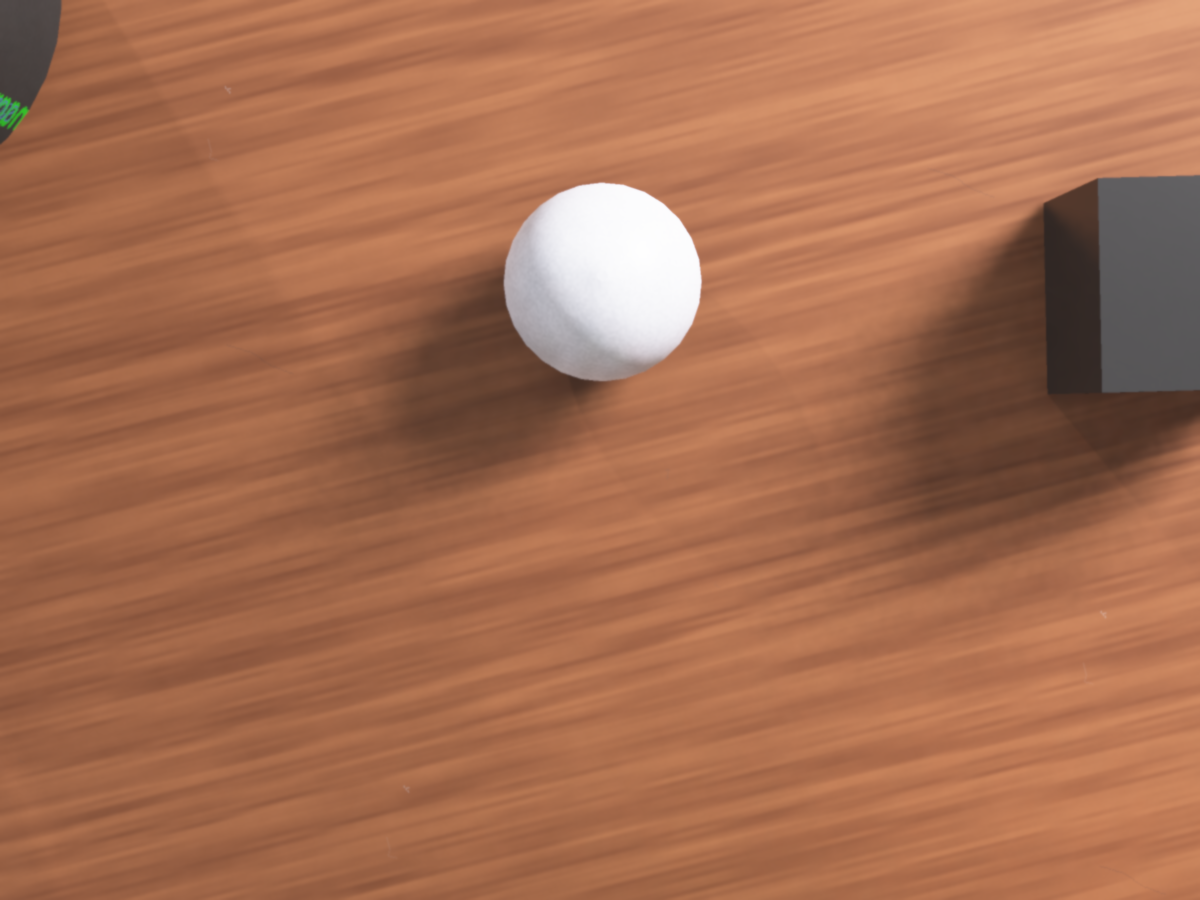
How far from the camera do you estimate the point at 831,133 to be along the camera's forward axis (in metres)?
0.373

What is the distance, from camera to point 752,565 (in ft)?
1.232

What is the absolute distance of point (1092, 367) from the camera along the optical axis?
0.340 metres

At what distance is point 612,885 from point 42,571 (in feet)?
0.460

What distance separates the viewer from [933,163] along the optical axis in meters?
0.373

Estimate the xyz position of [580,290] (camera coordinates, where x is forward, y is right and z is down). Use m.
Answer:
(0.335, -0.004, -0.031)

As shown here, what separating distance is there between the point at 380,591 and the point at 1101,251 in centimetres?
16.4

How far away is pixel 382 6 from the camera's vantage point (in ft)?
1.222

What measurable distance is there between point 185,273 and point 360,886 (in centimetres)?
13.7

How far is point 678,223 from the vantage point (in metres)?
0.348

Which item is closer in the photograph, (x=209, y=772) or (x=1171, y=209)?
(x=1171, y=209)

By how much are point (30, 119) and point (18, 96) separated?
15 mm

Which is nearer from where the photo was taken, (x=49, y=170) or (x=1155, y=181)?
(x=1155, y=181)

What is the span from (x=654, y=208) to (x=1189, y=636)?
5.87 inches

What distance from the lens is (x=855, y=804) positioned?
1.236 ft

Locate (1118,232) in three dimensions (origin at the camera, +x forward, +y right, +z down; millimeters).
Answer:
(333, 99, -41)

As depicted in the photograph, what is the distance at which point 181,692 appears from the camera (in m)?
0.376

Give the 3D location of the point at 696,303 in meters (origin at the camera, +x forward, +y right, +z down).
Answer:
(0.350, 0.019, -0.029)

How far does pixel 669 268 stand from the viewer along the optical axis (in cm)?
33.9

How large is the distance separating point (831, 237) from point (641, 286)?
5.8 centimetres
